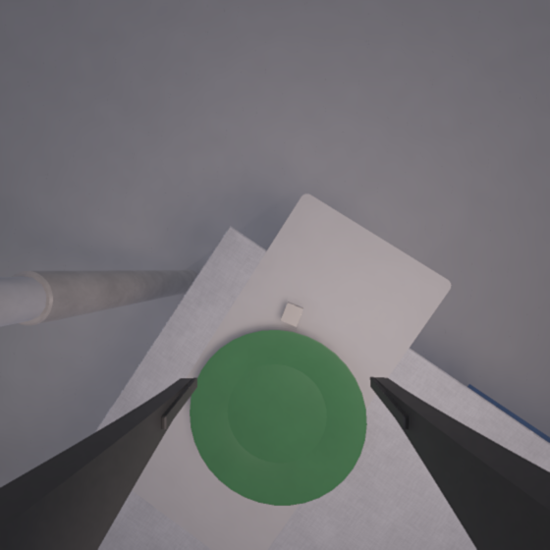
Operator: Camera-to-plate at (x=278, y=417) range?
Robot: About 402 mm.
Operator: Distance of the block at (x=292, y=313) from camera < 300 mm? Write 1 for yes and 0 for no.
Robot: 0
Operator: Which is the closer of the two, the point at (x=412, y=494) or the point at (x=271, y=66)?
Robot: The point at (x=412, y=494).
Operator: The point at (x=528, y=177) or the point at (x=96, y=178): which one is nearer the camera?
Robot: The point at (x=528, y=177).
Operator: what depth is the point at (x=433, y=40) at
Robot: About 942 mm.
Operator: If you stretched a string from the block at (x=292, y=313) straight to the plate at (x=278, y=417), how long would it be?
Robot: About 166 mm.
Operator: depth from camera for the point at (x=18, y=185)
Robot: About 1103 mm.
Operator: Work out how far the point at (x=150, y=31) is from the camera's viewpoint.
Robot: About 1036 mm.
